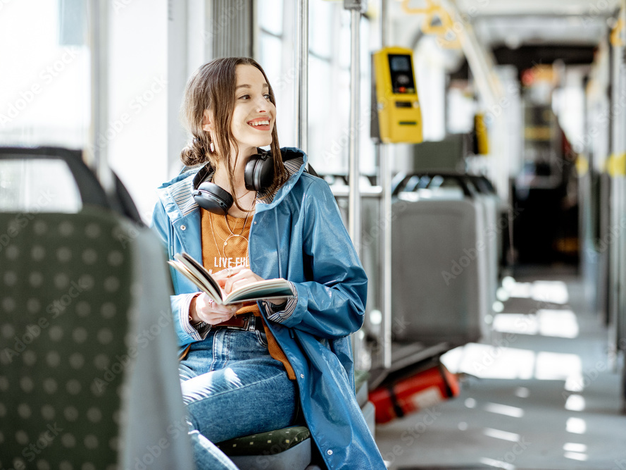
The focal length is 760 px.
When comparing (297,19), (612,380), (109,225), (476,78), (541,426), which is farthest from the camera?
(476,78)

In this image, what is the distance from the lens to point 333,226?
1.89 meters

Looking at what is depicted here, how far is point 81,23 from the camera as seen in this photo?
281cm

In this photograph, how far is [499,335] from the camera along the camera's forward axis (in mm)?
6144

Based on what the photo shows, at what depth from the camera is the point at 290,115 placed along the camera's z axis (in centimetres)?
402

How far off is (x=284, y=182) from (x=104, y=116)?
86 cm

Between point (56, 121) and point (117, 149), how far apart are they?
45 cm

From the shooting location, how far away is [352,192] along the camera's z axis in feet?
8.89

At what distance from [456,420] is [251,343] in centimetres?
230

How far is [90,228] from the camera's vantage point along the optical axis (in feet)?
3.37

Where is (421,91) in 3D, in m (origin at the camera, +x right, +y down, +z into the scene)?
(1.36, -1.79, 9.59)

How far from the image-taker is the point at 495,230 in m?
4.30

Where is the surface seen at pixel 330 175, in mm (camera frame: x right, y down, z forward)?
(84, -283, 3654)

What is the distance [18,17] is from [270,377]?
149 centimetres

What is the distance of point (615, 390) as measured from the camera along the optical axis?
14.5 feet

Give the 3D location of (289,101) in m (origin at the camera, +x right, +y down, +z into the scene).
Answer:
(-0.12, -0.72, 4.09)

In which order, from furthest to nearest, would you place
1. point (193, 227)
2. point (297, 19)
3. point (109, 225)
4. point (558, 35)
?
point (558, 35) → point (297, 19) → point (193, 227) → point (109, 225)

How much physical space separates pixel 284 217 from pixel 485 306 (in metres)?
2.20

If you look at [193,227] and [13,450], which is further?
[193,227]

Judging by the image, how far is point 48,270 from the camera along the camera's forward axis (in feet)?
3.47

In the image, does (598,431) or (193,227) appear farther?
(598,431)

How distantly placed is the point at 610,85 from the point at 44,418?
16.2 ft

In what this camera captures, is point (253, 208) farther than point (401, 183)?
No
